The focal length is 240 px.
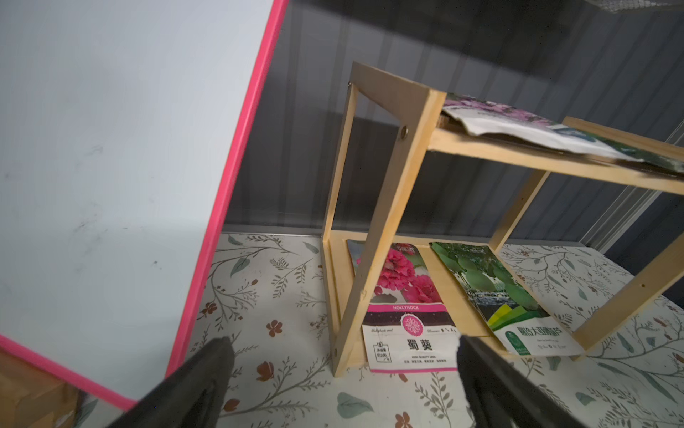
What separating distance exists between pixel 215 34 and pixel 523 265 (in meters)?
0.526

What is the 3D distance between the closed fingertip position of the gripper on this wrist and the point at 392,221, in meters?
0.064

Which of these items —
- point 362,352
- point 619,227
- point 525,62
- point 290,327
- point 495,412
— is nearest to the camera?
point 495,412

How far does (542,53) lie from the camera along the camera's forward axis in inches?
13.68

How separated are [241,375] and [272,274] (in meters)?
0.111

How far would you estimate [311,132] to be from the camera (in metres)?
0.339

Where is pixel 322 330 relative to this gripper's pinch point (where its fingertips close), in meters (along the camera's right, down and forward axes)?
(-0.020, 0.066, 0.160)

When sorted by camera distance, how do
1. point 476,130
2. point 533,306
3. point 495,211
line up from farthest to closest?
point 495,211, point 533,306, point 476,130

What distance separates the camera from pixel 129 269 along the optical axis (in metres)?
0.138

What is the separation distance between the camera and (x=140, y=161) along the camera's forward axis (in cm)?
13.8

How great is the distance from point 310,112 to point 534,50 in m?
0.332

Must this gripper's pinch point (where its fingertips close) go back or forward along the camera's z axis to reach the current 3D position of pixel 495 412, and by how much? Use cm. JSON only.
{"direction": "back", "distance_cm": 1.7}

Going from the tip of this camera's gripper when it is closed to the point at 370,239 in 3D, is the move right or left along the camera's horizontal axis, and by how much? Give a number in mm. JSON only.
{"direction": "right", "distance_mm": 18}

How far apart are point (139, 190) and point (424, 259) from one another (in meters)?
0.332

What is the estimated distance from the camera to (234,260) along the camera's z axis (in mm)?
306

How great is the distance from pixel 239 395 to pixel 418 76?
0.391 metres

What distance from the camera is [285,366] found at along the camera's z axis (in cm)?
21.9

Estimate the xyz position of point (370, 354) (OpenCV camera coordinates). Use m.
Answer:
(0.027, 0.121, 0.221)

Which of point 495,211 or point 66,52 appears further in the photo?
point 495,211

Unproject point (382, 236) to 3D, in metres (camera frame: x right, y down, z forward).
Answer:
(0.023, 0.012, 0.135)

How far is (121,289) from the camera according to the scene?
0.138 m

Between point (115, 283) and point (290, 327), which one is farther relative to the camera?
point (290, 327)

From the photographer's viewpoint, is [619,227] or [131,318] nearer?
[131,318]

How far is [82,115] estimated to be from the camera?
0.142 meters

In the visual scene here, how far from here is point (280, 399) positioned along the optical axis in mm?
198

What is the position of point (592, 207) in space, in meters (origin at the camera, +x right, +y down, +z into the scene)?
(0.592, -0.014, 0.563)

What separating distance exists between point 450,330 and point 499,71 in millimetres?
344
